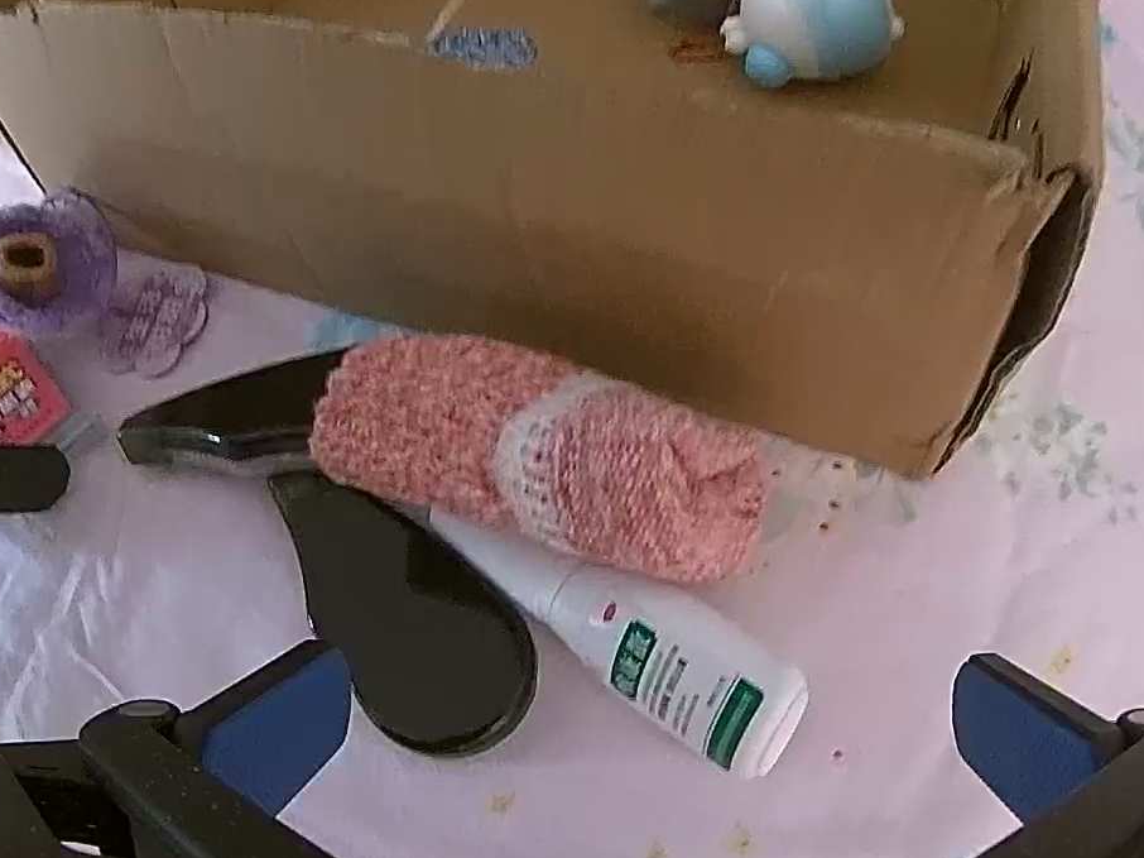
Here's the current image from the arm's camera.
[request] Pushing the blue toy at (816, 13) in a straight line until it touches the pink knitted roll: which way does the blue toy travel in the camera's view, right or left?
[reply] left
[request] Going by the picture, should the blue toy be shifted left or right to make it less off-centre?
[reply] left
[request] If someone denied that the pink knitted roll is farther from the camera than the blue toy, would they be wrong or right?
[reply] right
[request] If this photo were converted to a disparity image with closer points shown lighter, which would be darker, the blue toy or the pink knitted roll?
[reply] the blue toy
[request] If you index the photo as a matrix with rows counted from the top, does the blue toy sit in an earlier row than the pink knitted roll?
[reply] yes
